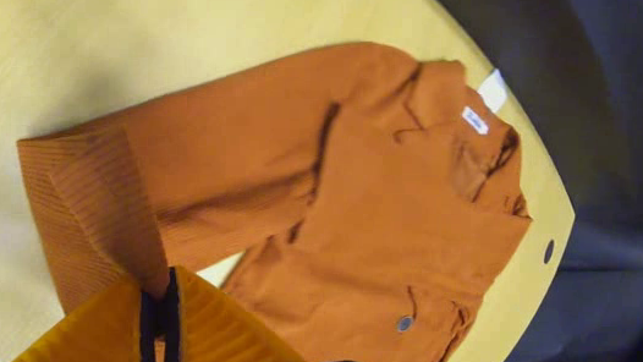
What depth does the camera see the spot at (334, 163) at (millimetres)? 331 millimetres
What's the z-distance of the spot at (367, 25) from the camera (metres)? 0.356 metres
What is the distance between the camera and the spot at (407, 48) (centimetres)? 38.6 centimetres
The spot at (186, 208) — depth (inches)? 10.3 inches
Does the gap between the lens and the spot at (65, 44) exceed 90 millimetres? yes
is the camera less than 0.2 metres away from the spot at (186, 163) no
